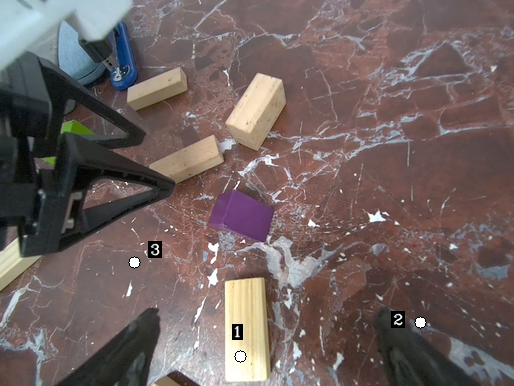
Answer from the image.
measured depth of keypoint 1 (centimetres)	15.1
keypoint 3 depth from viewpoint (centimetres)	21.2
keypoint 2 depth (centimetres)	14.0
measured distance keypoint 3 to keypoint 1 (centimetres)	13.0
